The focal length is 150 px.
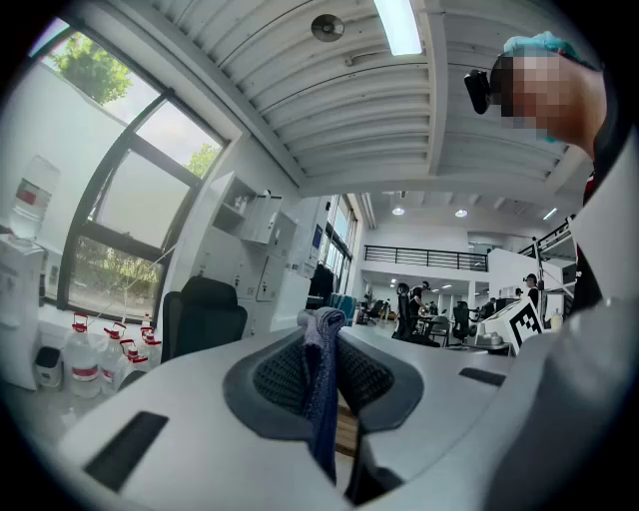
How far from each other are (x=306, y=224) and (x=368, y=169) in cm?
142.2

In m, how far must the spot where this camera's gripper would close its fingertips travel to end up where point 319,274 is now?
3.161

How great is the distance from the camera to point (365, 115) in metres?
1.275

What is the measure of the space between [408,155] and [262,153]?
6.282ft

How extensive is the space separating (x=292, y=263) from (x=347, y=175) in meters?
1.506

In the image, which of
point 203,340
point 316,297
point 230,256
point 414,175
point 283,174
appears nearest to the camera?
point 203,340

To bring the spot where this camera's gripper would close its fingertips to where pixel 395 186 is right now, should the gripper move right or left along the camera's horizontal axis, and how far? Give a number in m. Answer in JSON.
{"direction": "right", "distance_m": 1.027}

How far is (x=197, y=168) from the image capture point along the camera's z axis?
51.32 inches

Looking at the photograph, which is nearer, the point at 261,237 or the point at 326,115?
the point at 261,237

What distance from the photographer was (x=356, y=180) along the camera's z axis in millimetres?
1964

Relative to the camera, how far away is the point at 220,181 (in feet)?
3.538

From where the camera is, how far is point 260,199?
122.9 cm

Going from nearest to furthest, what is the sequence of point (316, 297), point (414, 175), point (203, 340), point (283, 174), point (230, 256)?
1. point (203, 340)
2. point (230, 256)
3. point (414, 175)
4. point (283, 174)
5. point (316, 297)

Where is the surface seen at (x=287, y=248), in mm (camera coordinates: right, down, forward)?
(-337, -60, 1660)

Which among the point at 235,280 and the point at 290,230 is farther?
the point at 290,230

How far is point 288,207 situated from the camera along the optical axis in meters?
2.304

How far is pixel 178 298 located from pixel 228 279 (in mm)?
389

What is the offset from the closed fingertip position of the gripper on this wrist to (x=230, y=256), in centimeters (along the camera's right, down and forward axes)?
(-66.9, -2.6, 95.1)

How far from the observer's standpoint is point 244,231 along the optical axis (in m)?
1.155

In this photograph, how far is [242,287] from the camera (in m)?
1.172

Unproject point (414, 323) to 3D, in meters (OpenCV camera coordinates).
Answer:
(1.279, 0.930, 1.697)

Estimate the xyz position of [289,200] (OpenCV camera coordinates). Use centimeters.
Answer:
(-45.2, -84.8, 231.8)

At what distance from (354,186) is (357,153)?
1.490 feet

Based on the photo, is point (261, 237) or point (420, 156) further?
point (420, 156)

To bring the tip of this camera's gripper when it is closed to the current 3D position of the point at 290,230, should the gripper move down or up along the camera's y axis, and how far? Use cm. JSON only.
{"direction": "up", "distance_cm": 31.6}

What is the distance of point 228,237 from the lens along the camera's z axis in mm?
1035

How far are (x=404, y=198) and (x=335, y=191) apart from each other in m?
4.812
